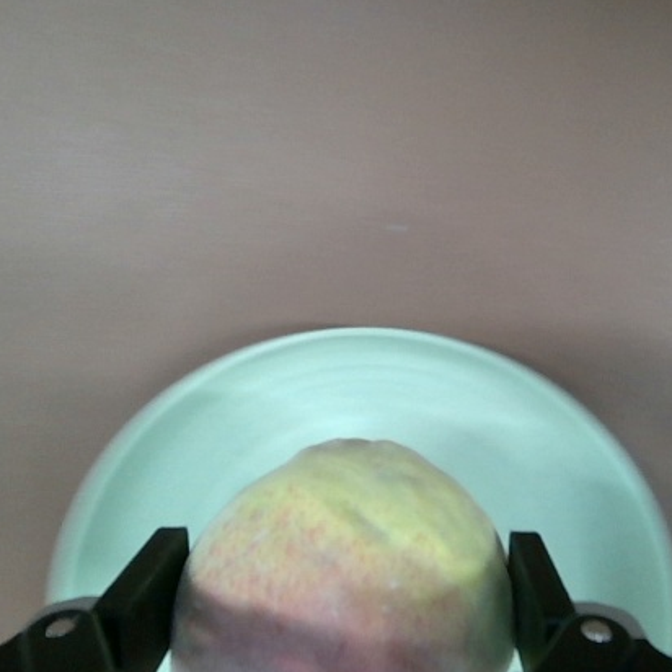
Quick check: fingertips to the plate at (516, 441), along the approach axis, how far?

7.7 cm.

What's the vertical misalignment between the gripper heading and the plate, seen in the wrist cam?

0.6 cm up.

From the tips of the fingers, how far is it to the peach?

4.9 cm.

